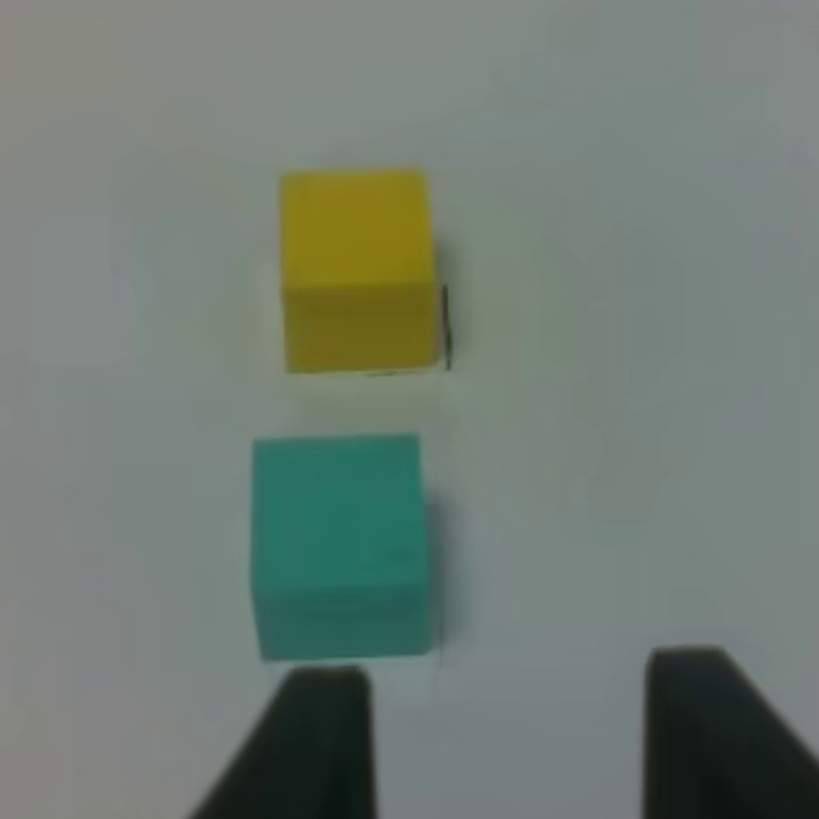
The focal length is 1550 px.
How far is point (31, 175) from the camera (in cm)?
47.0
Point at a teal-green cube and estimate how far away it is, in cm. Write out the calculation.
Position in the image: (339, 533)
Edge pixels: (336, 439), (344, 656)
Span in the image = √((344 − 336)² + (656 − 439)²) = 217 px
True span ≈ 5.2 cm
Distance = focal length × true span / span in the image = 1550 × 5.2 / 217 = 37.1 cm
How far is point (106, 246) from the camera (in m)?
0.45
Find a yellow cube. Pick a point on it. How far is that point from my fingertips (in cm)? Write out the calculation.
Where the fingertips would meet: pixel (475, 730), depth ≈ 12.0 cm
Yellow cube: pixel (362, 257), depth ≈ 40.7 cm
Forward = object depth − fingertip depth = 40.7 − 12.0 = 28.7 cm
Right of the fingertips ≈ -2.4 cm
Down from the fingertips ≈ -5.2 cm
Straight-line distance = √(forward² + right² + down²) = √(28.7² + (-2.4)² + (-5.2)²) = 29.3 cm
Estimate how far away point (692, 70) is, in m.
0.51
